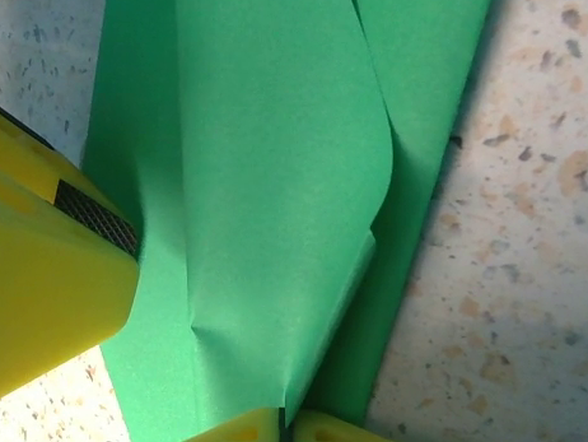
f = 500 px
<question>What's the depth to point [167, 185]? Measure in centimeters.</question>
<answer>It's about 11.1 cm away.</answer>
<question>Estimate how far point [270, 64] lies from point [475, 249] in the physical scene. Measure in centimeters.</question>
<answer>The distance is about 4.6 cm.</answer>
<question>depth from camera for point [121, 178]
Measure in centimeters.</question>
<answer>About 12.1 cm.</answer>
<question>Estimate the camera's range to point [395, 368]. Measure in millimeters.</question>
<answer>The camera is 82 mm from point [395, 368].</answer>
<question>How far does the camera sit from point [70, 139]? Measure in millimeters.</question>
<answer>134 mm, roughly.</answer>
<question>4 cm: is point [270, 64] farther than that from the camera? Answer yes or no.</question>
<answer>yes</answer>
